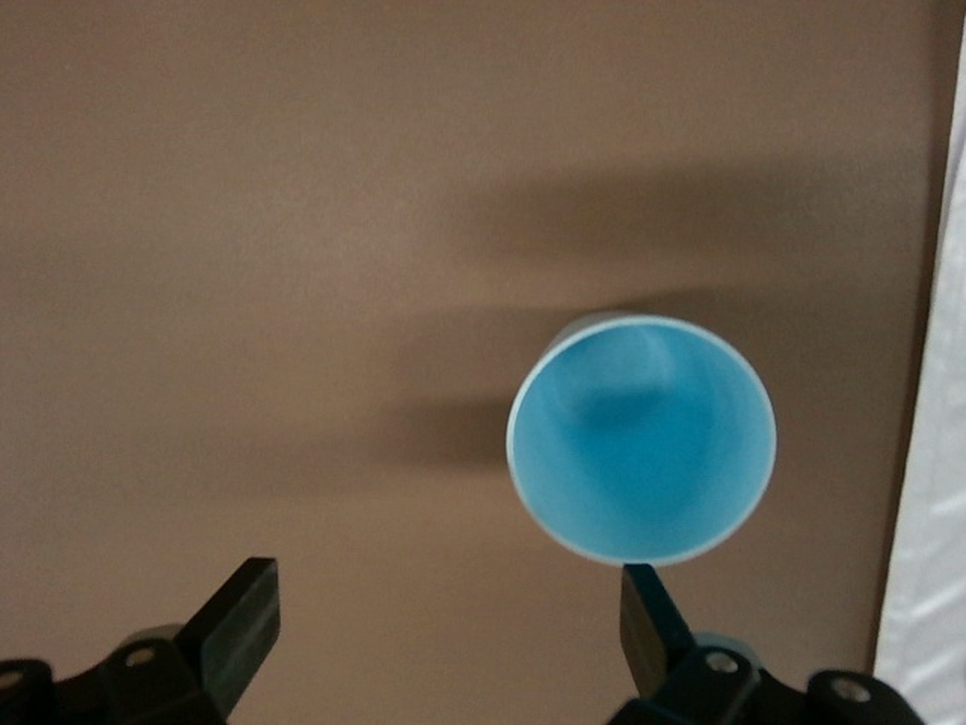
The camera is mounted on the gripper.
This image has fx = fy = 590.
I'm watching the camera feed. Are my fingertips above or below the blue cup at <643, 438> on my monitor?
below
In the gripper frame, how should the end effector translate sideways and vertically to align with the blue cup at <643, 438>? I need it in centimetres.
7.5 centimetres right, 2.6 centimetres up
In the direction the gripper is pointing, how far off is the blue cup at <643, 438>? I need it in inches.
3.2 inches
